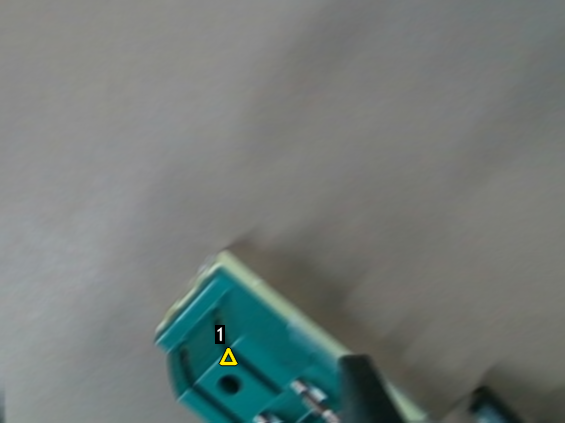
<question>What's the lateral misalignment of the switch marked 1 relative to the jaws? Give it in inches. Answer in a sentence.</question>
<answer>The left/right displacement of the switch marked 1 relative to the tool tip is 0.7 inches to the right.</answer>
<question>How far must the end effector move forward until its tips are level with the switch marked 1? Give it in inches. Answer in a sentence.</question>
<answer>The remaining forward travel before the fingers are even with the switch marked 1 is 1.9 inches.</answer>
